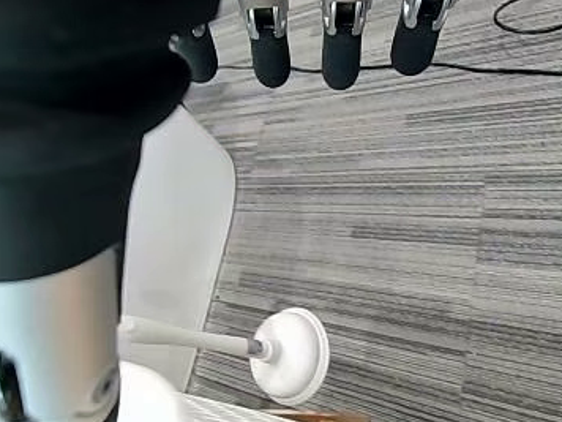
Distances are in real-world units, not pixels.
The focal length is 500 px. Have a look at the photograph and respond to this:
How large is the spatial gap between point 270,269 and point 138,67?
2.653 ft

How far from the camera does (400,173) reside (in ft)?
2.467

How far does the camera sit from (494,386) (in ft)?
1.900

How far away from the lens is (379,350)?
0.687m

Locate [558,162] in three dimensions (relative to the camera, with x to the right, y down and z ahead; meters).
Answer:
(0.345, -0.061, 0.611)

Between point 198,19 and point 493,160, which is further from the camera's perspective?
point 493,160

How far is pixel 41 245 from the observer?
0.192 feet

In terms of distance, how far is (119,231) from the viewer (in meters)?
0.069

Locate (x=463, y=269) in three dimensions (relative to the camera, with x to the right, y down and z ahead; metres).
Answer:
(0.238, 0.076, 0.645)

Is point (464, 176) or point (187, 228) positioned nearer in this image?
point (464, 176)

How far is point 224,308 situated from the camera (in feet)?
2.943

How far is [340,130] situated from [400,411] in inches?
17.81

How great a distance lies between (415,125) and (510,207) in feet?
0.663

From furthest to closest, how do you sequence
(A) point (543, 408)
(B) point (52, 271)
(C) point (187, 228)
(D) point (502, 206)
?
(C) point (187, 228), (D) point (502, 206), (A) point (543, 408), (B) point (52, 271)

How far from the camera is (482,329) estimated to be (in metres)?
0.607

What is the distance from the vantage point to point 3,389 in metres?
0.063

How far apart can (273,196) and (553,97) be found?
0.471 m

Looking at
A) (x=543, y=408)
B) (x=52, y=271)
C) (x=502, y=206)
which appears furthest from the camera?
(x=502, y=206)

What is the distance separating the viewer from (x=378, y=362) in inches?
26.86

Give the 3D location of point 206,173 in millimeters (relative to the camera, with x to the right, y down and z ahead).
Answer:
(-132, -67, 882)

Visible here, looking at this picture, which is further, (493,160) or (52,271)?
(493,160)

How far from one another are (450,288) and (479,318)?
53 mm
